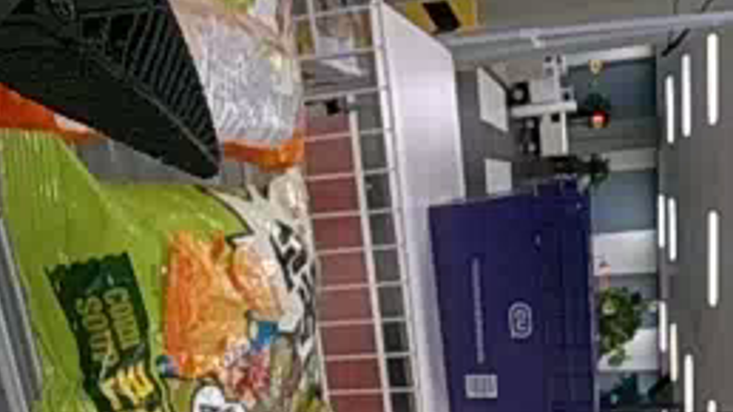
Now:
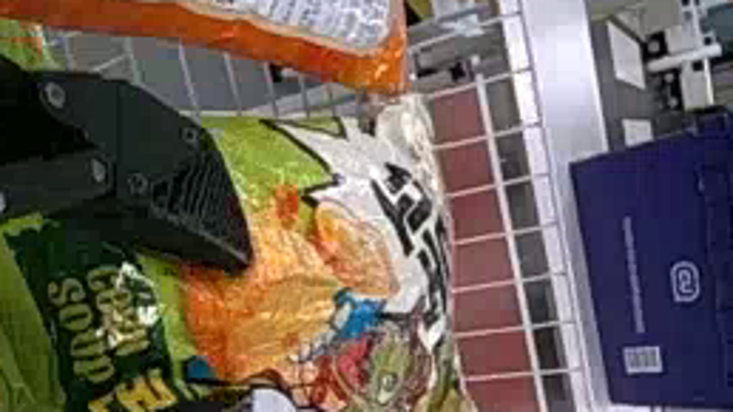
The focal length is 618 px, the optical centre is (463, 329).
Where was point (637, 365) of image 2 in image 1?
[476, 390]
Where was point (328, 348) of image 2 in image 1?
[246, 357]
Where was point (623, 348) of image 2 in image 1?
[465, 374]
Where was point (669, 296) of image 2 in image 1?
[506, 332]
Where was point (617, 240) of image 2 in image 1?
[466, 278]
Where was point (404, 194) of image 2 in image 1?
[290, 246]
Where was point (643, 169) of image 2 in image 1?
[490, 219]
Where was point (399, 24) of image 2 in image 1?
[301, 126]
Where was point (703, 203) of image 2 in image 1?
[538, 254]
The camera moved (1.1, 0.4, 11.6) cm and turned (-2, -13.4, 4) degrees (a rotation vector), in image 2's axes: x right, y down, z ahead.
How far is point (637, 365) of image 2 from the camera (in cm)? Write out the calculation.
Match in image 1: (476, 390)
Lens distortion: small
With the camera's turn undone = (476, 390) rotated by (2, 13.4, -4) degrees = (627, 364)
Disparity in x = 627 - 637 = -10 px
Pixels from centre = 627 - 463 = 164 px
Depth = (focal length * move right - pixels from centre * move ahead) / disparity = (618 * 1.1 - 164 * 11.6) / (-10) = (679.8 - 1902.4) / (-10) = -1222.6 / (-10) = 122.3 cm
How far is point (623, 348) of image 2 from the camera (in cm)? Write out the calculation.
Match in image 1: (465, 374)
Lens distortion: small
With the camera's turn undone = (465, 374) rotated by (2, 13.4, -4) degrees = (615, 348)
Disparity in x = 615 - 623 = -8 px, too small to triangulate
Depth by eye ~ 122.0 cm
